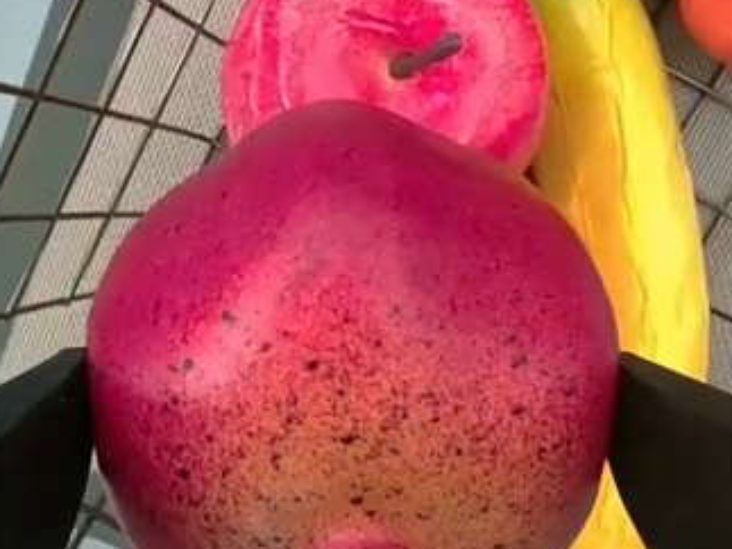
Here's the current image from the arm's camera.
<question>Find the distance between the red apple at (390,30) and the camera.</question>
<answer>~15.6 cm</answer>
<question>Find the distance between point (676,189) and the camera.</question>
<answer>~19.6 cm</answer>
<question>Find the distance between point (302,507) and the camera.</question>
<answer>~8.1 cm</answer>
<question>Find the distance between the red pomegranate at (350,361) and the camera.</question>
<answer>~8.1 cm</answer>
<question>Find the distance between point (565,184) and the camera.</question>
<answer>~20.3 cm</answer>
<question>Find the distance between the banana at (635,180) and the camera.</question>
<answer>~19.5 cm</answer>
